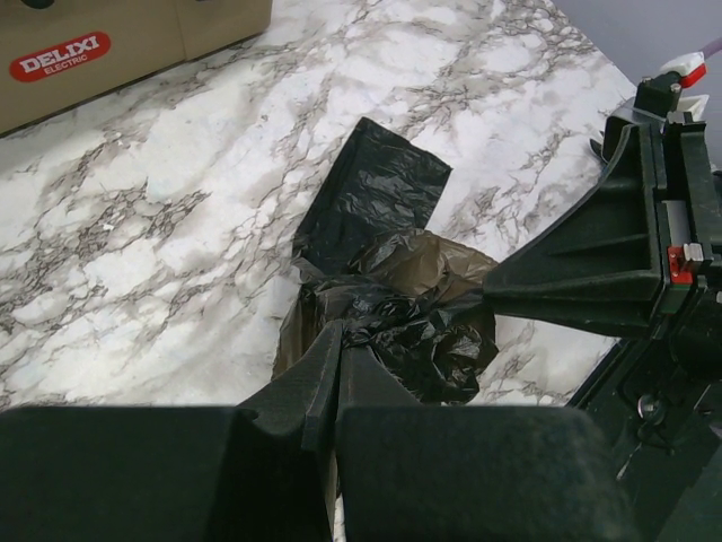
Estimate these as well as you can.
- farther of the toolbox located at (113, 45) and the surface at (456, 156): the surface at (456, 156)
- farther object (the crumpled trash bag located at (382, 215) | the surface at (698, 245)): the crumpled trash bag located at (382, 215)
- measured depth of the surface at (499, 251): 0.470 m
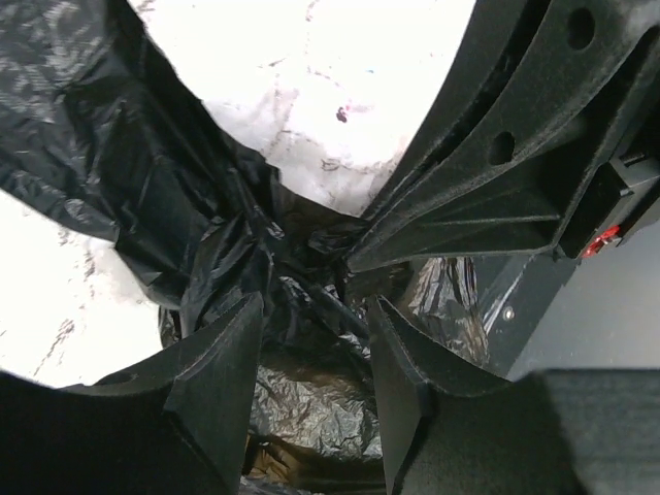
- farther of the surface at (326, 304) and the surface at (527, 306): the surface at (527, 306)
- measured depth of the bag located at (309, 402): 0.193 m
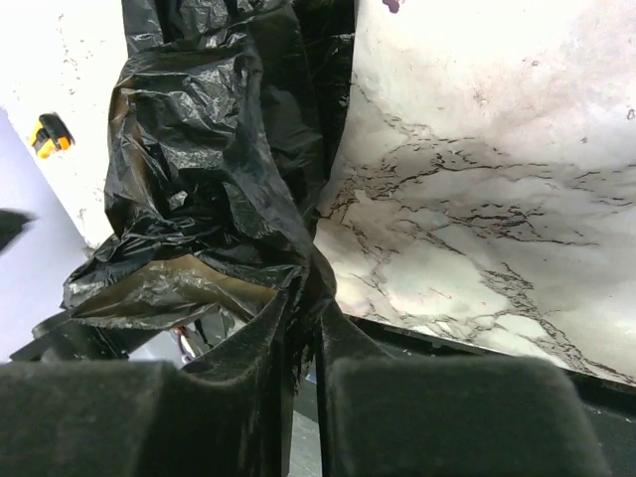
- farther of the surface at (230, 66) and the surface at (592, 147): the surface at (230, 66)
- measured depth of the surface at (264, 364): 0.082 m
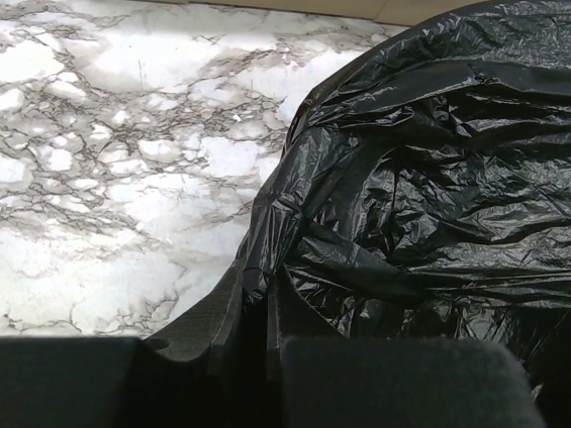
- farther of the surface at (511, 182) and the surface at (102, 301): the surface at (102, 301)
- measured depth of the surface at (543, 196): 0.184 m
